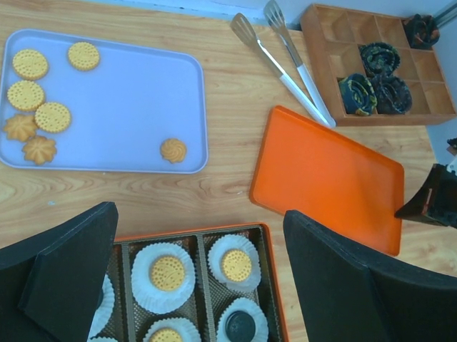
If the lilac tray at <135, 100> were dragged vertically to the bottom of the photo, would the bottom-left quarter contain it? yes
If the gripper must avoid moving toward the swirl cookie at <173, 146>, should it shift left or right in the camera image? right
